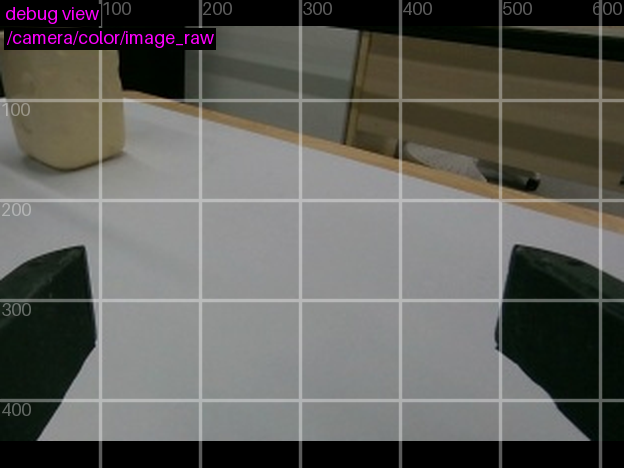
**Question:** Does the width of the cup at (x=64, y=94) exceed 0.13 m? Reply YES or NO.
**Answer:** NO.

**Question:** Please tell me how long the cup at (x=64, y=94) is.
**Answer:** 0.136 m or so.

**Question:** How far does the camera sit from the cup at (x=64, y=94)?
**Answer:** Looks like 0.358 m.

